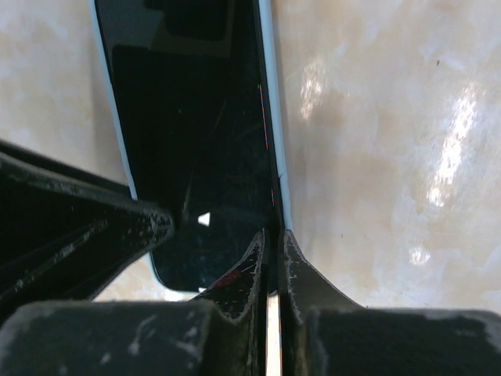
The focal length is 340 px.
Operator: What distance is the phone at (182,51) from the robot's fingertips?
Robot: 0.085 m in a straight line.
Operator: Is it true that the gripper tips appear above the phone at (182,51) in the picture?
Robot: No.
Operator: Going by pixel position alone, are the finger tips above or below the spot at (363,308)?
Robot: In the photo, the finger tips are above the spot at (363,308).
